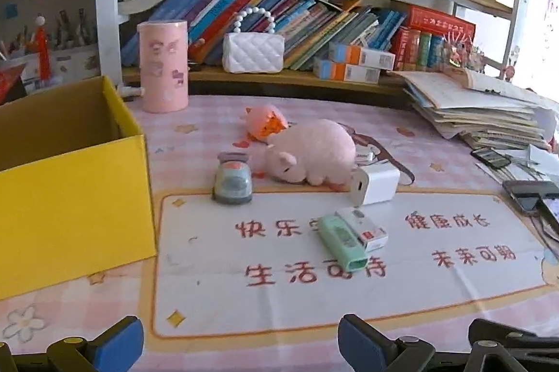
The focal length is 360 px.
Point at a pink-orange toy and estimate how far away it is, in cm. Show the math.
Location: (264, 119)
Opposite edges: (247, 126), (286, 120)
Apparent span = √((286 − 247)² + (126 − 120)²) = 39 px
Physical span ≈ 5.8 cm
Depth = focal length × physical span ÷ apparent span = 360 × 5.8 ÷ 39 = 53.5 cm
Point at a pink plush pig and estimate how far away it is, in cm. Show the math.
Location: (317, 152)
Opposite edges: (265, 152), (355, 152)
Apparent span = 355 − 265 = 90 px
Physical span ≈ 10.7 cm
Depth = focal length × physical span ÷ apparent span = 360 × 10.7 ÷ 90 = 42.8 cm
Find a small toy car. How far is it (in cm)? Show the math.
Location: (231, 189)
Opposite edges: (215, 178), (251, 178)
Apparent span = 251 − 215 = 36 px
Physical span ≈ 3.8 cm
Depth = focal length × physical span ÷ apparent span = 360 × 3.8 ÷ 36 = 38.0 cm
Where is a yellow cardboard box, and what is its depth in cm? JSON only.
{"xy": [30, 193], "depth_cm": 22.7}
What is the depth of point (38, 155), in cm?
40.3
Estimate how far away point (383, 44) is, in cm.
72.7
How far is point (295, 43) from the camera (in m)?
0.718
